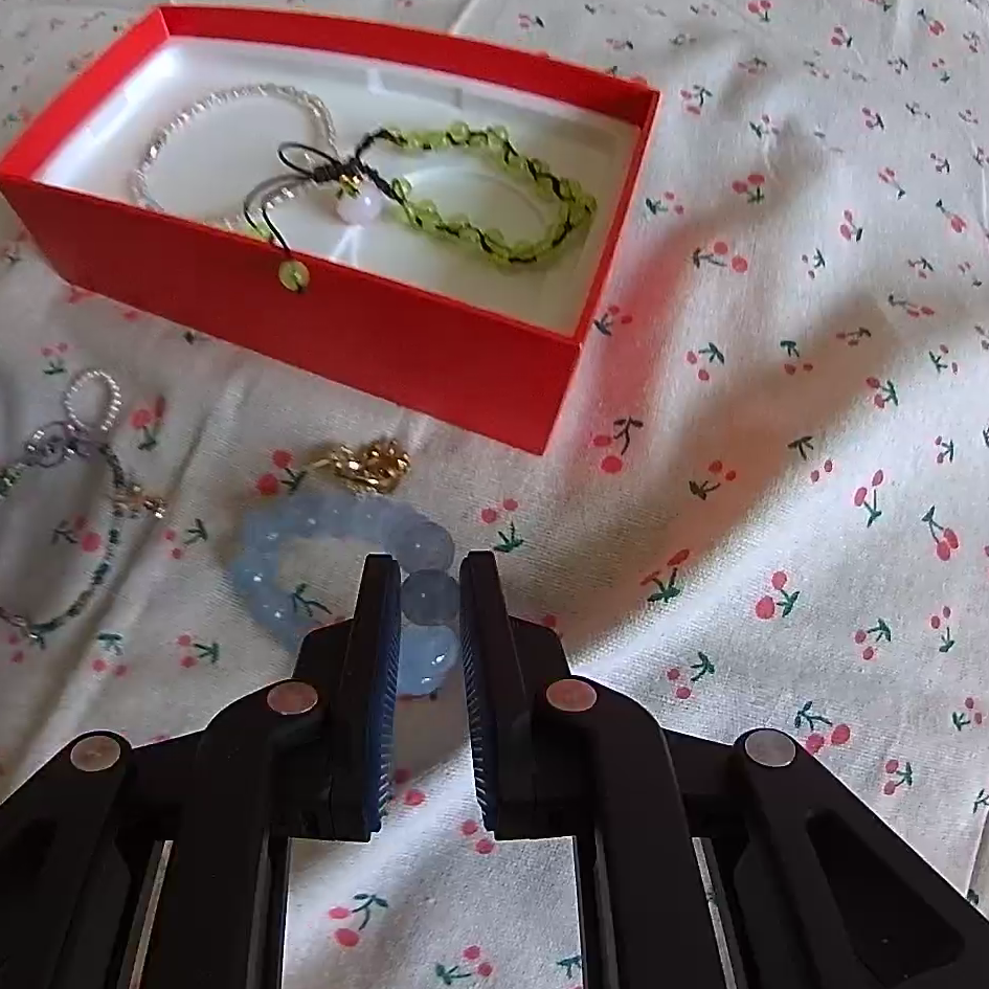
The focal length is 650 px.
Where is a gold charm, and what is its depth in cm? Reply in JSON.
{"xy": [379, 464], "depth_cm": 17.3}
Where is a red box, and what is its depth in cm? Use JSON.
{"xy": [478, 368], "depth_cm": 14.3}
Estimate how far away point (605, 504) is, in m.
0.162
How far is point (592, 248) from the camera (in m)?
0.151
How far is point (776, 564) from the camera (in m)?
0.153
